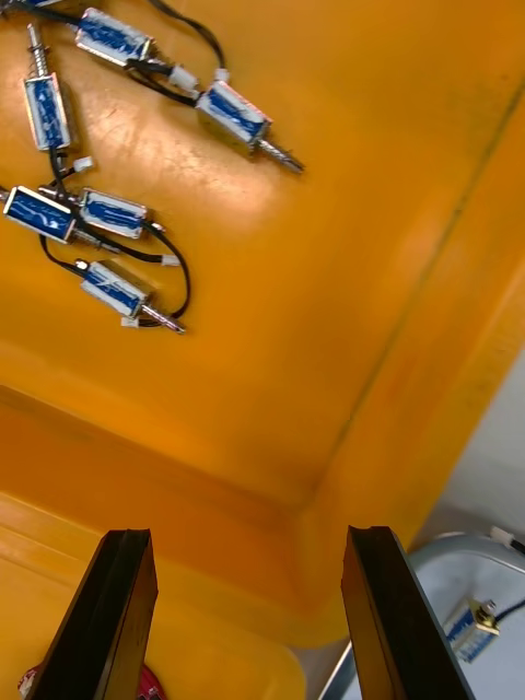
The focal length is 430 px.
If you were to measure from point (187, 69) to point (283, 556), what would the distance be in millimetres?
227

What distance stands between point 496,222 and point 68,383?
0.214 metres

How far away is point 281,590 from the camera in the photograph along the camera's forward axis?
17.8 centimetres

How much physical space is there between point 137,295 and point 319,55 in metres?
0.136

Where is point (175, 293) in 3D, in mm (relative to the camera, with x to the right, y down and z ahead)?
(-38, -23, 213)

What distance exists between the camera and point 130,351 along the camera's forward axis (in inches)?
8.68

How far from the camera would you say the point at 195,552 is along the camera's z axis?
0.588 feet

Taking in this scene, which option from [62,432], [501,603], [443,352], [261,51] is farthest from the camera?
[501,603]

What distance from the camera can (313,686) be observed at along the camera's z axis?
0.816 feet

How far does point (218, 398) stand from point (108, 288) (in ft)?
0.253

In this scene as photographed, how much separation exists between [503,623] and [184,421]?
213 mm

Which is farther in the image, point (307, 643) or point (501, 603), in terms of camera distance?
point (501, 603)

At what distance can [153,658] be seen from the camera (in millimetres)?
257

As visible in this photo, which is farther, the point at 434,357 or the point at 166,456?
the point at 166,456

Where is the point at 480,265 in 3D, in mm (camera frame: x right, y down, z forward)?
(90, -29, 167)

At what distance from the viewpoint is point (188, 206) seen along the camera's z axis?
0.205 metres

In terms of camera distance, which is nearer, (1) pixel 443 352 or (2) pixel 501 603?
(1) pixel 443 352

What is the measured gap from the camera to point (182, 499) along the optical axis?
20.7 centimetres

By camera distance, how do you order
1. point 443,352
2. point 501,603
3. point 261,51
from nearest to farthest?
point 443,352 < point 261,51 < point 501,603

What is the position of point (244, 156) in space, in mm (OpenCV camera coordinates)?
(-4, -85, 199)

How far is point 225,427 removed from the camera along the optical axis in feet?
0.741

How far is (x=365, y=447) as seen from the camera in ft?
0.641

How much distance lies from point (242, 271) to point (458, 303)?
97mm
